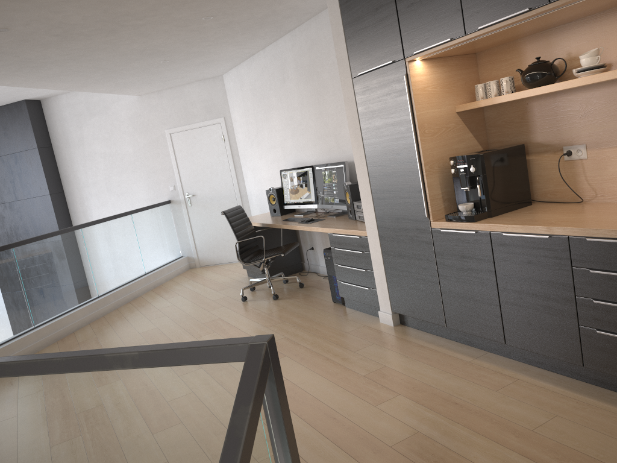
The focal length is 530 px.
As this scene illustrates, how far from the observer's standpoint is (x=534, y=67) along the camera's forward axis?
2996 mm

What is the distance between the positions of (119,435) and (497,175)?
8.41 ft

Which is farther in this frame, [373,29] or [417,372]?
[373,29]

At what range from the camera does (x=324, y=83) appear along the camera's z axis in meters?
5.31

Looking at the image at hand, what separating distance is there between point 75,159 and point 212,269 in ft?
9.54

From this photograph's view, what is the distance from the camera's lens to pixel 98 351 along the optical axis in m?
1.55

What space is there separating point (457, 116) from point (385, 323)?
5.51 ft

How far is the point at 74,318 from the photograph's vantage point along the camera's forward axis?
5865 mm

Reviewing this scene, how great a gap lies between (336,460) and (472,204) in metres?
1.70

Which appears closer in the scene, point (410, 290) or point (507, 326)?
point (507, 326)

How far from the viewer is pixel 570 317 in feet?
8.95

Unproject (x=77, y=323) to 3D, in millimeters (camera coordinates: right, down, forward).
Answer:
(-2541, 1010, 5875)

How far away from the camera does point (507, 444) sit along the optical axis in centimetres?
241

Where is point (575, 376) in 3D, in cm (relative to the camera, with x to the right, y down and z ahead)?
(142, 77, 285)

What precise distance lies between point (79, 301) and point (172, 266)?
186 centimetres

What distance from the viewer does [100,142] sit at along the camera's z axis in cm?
830

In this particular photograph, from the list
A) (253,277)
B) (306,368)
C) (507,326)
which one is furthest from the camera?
(253,277)

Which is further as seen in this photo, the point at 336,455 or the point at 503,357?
the point at 503,357

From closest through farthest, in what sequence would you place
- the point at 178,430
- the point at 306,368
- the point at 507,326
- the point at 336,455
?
the point at 178,430 < the point at 336,455 < the point at 507,326 < the point at 306,368

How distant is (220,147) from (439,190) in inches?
191

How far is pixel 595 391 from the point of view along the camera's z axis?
8.85 feet

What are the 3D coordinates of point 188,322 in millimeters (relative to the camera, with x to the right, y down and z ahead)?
(-1199, 911, 5330)

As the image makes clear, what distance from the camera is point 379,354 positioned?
3.67m
